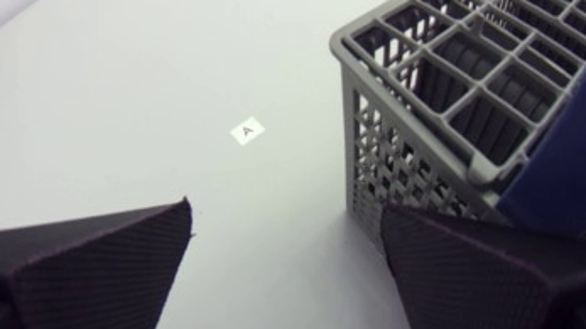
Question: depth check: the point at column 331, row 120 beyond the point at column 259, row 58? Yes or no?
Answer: No.

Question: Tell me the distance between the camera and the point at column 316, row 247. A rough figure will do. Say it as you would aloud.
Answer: One hundred ninety-seven millimetres.

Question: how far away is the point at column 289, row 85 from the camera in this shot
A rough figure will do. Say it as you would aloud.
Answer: Two hundred fifty-seven millimetres.

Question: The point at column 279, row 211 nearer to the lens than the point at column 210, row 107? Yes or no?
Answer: Yes.

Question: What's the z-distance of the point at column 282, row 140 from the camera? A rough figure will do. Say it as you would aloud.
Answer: Two hundred thirty-four millimetres.

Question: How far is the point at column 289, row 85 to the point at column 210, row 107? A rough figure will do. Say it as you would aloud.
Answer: Fifty-six millimetres.

